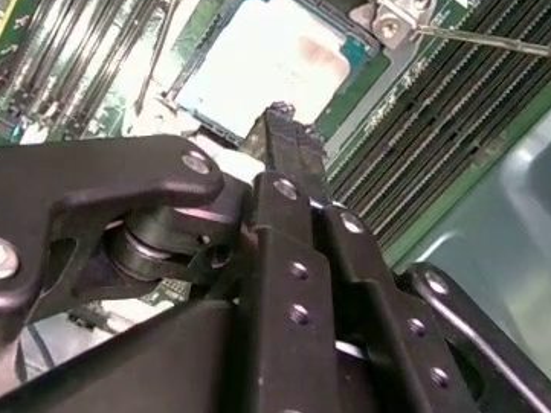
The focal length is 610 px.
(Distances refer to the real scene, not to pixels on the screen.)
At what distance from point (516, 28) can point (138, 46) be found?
4.93 inches

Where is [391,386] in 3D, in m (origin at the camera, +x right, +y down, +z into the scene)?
(0.016, 0.025, 0.086)

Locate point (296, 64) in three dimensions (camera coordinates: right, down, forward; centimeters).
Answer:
(0.7, -4.7, 20.1)

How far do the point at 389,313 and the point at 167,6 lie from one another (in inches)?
5.50

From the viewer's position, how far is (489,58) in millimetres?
208

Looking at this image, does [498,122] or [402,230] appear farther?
[402,230]

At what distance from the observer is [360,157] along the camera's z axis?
22.7 cm

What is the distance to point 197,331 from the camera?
80 mm

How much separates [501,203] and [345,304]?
0.447 ft

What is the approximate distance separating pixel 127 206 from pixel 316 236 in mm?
41

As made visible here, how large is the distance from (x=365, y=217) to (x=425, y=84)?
5.6 centimetres

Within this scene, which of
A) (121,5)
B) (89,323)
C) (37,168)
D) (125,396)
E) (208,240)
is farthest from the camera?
(89,323)

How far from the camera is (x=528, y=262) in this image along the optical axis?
19.8 centimetres

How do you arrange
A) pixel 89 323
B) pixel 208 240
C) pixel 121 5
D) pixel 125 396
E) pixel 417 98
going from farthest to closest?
pixel 89 323 → pixel 417 98 → pixel 121 5 → pixel 208 240 → pixel 125 396

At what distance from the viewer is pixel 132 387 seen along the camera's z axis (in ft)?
0.218

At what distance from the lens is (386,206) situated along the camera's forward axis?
23.8cm

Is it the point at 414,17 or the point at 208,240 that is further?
the point at 414,17

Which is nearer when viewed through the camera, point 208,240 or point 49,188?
point 49,188

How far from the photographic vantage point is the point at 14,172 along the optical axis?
0.082m

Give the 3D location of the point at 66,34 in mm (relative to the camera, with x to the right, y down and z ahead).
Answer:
(-70, -58, 197)

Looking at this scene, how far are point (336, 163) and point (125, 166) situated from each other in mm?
138

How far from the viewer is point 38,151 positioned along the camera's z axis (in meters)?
0.090

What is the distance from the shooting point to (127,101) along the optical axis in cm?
21.3
